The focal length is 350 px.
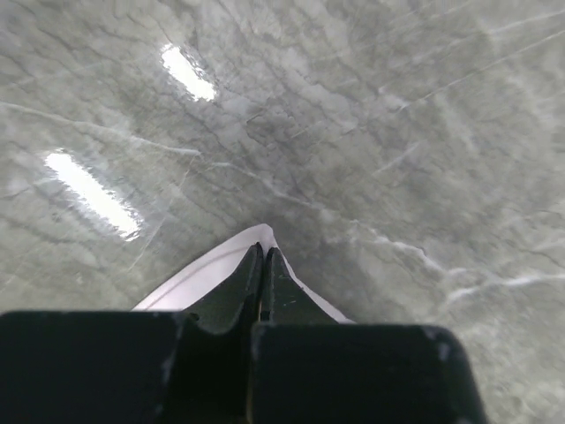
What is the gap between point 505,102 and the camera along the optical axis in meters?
0.181

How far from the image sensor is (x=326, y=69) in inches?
6.43

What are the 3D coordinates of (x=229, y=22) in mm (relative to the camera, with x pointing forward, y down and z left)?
(152, -85, 23)

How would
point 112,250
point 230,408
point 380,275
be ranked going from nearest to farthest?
point 230,408
point 112,250
point 380,275

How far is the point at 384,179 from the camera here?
18.2 centimetres

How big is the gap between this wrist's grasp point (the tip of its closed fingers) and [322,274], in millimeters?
53

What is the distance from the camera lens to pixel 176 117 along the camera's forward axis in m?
0.159

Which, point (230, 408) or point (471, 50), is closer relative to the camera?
point (230, 408)

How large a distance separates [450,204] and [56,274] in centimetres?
21.0

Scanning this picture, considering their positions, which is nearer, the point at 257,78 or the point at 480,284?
the point at 257,78

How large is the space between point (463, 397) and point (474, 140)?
0.611 feet

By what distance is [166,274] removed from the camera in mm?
178

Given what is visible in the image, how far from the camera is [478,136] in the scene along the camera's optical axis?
184 millimetres

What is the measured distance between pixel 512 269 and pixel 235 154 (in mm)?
181

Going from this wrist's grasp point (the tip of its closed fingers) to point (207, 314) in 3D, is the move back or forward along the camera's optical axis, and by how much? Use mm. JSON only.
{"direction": "back", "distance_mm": 72}

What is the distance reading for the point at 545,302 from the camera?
221 millimetres

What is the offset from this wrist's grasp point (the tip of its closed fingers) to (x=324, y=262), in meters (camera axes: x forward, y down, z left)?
(0.040, 0.009, -0.030)

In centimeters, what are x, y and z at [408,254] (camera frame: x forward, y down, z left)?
(19.6, 2.3, -7.2)

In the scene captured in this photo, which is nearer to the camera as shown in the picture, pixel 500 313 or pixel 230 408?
pixel 230 408

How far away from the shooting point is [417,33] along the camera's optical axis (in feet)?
0.542

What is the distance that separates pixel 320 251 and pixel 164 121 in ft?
0.335

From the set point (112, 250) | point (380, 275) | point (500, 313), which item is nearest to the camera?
point (112, 250)

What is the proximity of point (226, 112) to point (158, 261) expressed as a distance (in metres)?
0.082

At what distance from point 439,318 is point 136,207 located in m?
0.186

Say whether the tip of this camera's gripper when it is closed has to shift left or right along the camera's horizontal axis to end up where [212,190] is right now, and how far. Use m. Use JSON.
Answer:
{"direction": "left", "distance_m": 0.028}

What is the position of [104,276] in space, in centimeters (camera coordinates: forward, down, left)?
(17.3, 3.1, 8.9)

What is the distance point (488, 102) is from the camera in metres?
0.180
